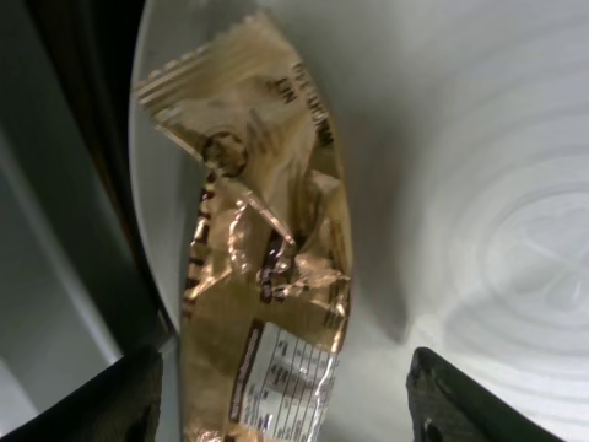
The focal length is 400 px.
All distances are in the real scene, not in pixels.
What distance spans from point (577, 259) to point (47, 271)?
0.418 feet

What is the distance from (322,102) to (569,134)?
0.050m

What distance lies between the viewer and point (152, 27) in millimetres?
94

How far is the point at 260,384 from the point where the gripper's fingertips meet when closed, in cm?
1.5

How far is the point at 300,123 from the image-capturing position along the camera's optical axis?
0.095 metres

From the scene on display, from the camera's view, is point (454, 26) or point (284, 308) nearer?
point (454, 26)

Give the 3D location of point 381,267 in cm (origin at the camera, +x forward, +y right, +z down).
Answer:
(10.3, 2.2, 1.2)

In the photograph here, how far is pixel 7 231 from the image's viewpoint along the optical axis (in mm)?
98

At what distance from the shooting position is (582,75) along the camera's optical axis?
68 millimetres

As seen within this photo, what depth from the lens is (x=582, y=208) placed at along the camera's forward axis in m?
0.079

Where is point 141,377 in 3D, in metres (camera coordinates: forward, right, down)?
(0.081, -0.032, 0.032)

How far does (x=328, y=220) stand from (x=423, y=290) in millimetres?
30

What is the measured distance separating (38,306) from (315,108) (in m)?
0.088

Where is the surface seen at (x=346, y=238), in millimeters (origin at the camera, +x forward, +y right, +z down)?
(100, 13, 4)

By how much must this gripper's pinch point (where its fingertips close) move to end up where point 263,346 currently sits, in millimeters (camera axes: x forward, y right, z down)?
(9, -5, -2)

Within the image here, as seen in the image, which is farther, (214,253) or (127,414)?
(214,253)

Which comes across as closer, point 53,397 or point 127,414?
point 127,414

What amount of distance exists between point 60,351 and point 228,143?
7.4cm

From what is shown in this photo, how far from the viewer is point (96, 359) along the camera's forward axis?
11.4cm

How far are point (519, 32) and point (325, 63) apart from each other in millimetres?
38

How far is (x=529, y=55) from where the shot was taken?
0.072 meters

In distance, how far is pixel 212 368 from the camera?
10.6 centimetres

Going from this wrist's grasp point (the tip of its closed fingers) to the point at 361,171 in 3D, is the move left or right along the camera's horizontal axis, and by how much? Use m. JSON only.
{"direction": "right", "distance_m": 0.019}

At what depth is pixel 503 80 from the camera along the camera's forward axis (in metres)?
0.073
